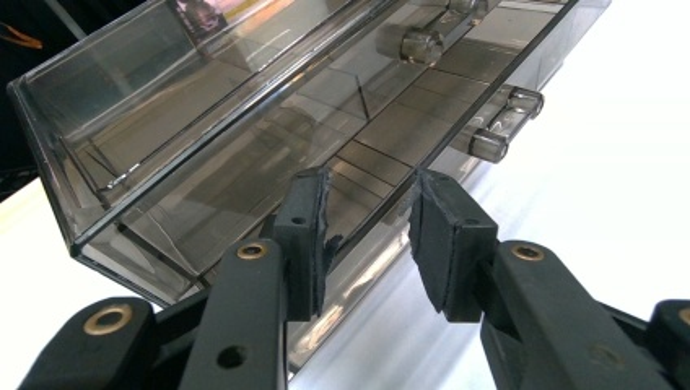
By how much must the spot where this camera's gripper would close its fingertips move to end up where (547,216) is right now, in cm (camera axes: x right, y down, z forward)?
(8.0, 0.2, 4.3)

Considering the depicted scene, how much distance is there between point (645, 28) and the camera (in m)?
0.214

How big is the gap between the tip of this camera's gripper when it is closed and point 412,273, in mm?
54

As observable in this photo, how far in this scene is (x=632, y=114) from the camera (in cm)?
17.8

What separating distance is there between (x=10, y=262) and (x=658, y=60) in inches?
16.28

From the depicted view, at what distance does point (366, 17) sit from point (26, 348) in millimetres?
236

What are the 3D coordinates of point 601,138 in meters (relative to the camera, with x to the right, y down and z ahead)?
(0.127, -0.028, 0.174)

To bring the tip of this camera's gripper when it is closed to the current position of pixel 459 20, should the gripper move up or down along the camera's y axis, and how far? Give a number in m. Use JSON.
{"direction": "up", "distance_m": 0.058}

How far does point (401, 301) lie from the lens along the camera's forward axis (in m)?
0.150

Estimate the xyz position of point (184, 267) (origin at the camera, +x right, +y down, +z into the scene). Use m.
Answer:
(-0.037, 0.016, 0.081)

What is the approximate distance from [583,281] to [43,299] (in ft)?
0.912

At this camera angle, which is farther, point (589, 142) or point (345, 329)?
point (589, 142)

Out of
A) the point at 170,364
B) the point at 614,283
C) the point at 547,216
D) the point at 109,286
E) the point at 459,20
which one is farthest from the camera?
the point at 109,286

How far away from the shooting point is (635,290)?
13.0 cm

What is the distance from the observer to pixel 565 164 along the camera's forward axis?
0.170 meters

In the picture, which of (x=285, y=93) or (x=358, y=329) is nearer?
(x=285, y=93)

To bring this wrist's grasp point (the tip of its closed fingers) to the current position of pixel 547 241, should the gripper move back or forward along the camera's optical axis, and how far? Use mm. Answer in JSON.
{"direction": "forward", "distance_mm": 36}

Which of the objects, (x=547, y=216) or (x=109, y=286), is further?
(x=109, y=286)

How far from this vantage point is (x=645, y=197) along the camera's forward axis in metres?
0.150

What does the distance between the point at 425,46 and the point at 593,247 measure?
11.2 cm

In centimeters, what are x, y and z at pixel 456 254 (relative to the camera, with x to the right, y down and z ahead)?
(2.4, 1.2, 7.5)

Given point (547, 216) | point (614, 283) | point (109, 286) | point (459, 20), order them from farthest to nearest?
point (109, 286) → point (547, 216) → point (614, 283) → point (459, 20)

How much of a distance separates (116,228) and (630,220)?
0.181 metres

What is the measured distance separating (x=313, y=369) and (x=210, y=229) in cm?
8.8

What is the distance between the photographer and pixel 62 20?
1.215 meters

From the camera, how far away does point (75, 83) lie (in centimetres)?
15.2

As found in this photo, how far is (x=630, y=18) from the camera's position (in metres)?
0.222
